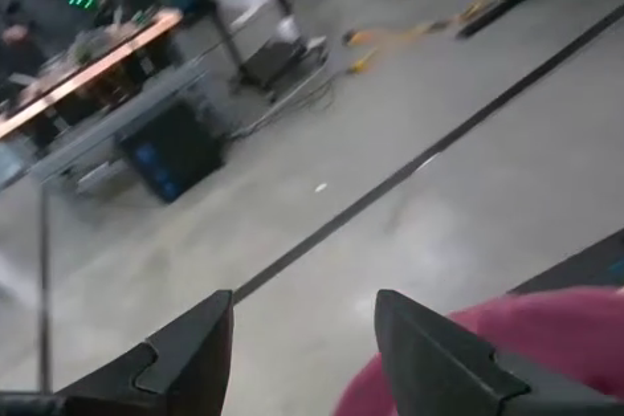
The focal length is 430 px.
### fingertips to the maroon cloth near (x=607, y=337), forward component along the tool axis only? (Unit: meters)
0.064 m

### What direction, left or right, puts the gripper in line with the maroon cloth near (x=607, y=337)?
Right

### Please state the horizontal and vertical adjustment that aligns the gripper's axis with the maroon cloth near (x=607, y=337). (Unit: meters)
0.138 m to the right, 0.050 m down

